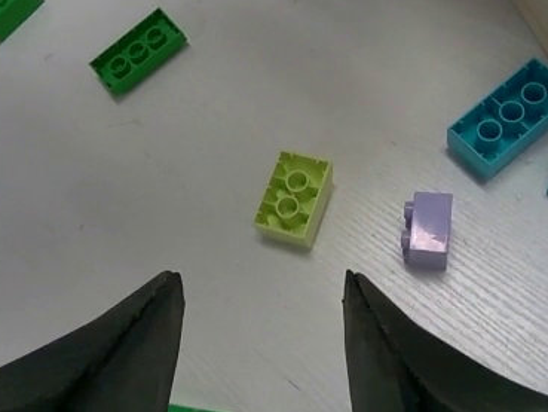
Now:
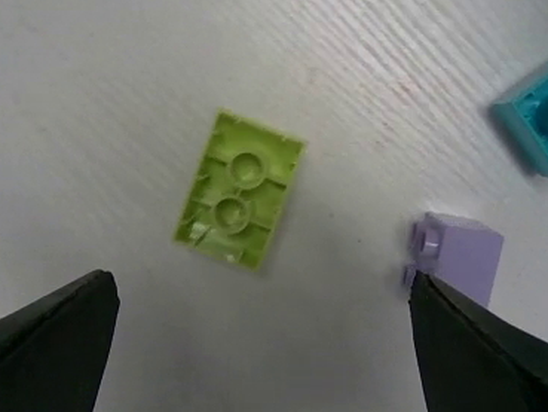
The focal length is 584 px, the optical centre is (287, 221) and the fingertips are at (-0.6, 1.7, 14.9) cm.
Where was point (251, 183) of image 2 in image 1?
[299, 188]
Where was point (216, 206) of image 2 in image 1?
[278, 203]
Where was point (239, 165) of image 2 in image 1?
[292, 179]
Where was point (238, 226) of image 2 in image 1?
[291, 213]
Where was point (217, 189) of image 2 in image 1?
[279, 194]
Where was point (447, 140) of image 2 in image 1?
[423, 169]
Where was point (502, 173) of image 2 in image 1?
[463, 185]
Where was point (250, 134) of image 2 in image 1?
[298, 161]
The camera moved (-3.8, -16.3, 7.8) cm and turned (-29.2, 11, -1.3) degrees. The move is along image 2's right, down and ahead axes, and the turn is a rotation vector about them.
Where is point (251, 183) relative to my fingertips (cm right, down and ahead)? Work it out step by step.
Match in image 1: (299, 188)
Lens distortion: small
Corrected for the turn = (299, 188) rotated by (29.2, -11, 1.3) degrees = (180, -156)
Parallax in y = -156 − 183 = -339 px
Pixels from centre = -156 − 221 = -377 px
Depth = (focal length × move down − pixels from centre × move ahead) ÷ parallax = (584 × (-16.3) − (-377) × 7.8) ÷ (-339) = (-9519.2 − (-2940.6)) ÷ (-339) = -6578.6 ÷ (-339) = 19.4 cm
Right of the camera = (x − centre x) × depth ÷ focal length = (251 − 287) × 19.4 ÷ 584 = -1.2 cm
Down from the camera = (y − centre y) × depth ÷ focal length = (183 − 221) × 19.4 ÷ 584 = -1.3 cm
Offset = (right, down, depth) − fingertips = (-1.2, -1.3, 19.4) − (-0.6, 1.7, 14.9) = (-0.6, -3.0, 4.5) cm
If I closed now, would that point be between the fingertips? no
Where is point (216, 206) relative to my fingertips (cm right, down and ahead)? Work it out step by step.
Match in image 1: (278, 203)
Lens distortion: small
Corrected for the turn = (278, 203) rotated by (29.2, -11, 1.3) degrees = (155, -137)
Parallax in y = -137 − 206 = -343 px
Pixels from centre = -137 − 221 = -358 px
Depth = (focal length × move down − pixels from centre × move ahead) ÷ parallax = (584 × (-16.3) − (-358) × 7.8) ÷ (-343) = (-9519.2 − (-2792.4)) ÷ (-343) = -6726.8 ÷ (-343) = 19.6 cm
Right of the camera = (x − centre x) × depth ÷ focal length = (216 − 287) × 19.6 ÷ 584 = -2.4 cm
Down from the camera = (y − centre y) × depth ÷ focal length = (206 − 221) × 19.6 ÷ 584 = -0.5 cm
Offset = (right, down, depth) − fingertips = (-2.4, -0.5, 19.6) − (-0.6, 1.7, 14.9) = (-1.8, -2.2, 4.7) cm
If I closed now, would that point be between the fingertips? no
